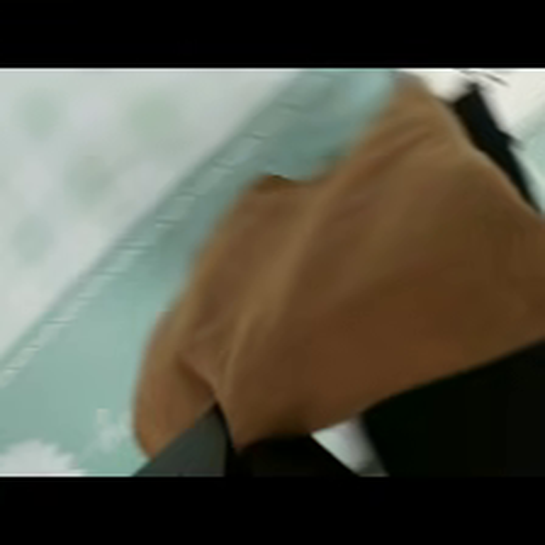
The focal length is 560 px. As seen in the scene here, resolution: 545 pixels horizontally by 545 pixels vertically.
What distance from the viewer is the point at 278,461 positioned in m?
0.14

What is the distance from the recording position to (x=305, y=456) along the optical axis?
0.465ft

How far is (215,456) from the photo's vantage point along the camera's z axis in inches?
5.64

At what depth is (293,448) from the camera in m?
0.15

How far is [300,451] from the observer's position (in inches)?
5.68
